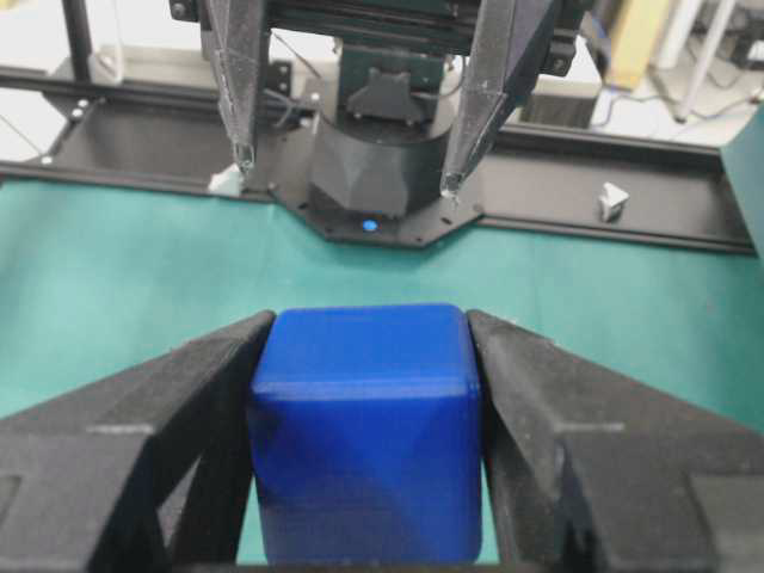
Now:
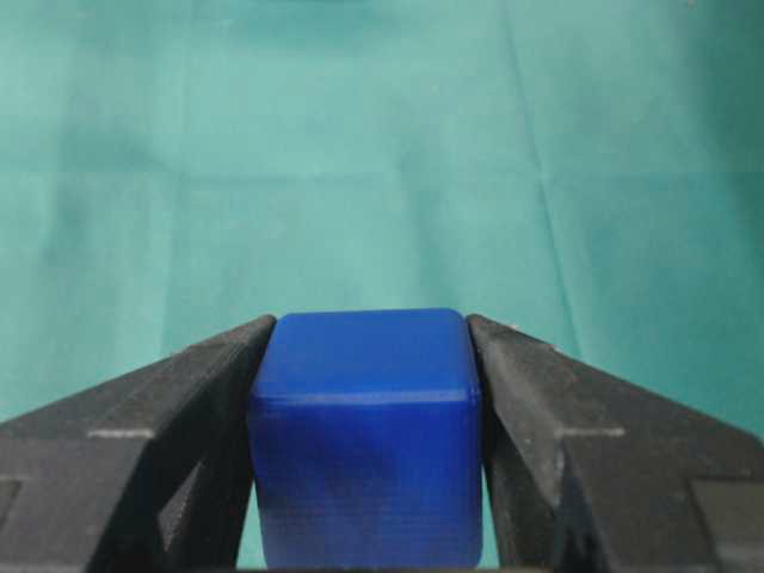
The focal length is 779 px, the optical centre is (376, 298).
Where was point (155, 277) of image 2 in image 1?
hidden
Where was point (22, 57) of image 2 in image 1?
[105, 314]
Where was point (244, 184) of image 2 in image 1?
hidden
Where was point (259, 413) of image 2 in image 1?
on the gripper
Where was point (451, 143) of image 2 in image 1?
hidden
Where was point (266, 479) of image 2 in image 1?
moved
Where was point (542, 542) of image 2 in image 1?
on the gripper
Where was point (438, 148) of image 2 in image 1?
hidden
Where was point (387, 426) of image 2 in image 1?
moved
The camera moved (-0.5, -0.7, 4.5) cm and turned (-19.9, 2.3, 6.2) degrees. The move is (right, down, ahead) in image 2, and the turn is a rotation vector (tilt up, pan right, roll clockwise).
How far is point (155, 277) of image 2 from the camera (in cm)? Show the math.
Match in image 1: hidden, so can't triangulate
Depth ≈ 43.9 cm
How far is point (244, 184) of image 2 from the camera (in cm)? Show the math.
Match in image 1: hidden, so can't triangulate
Depth ≈ 46.9 cm
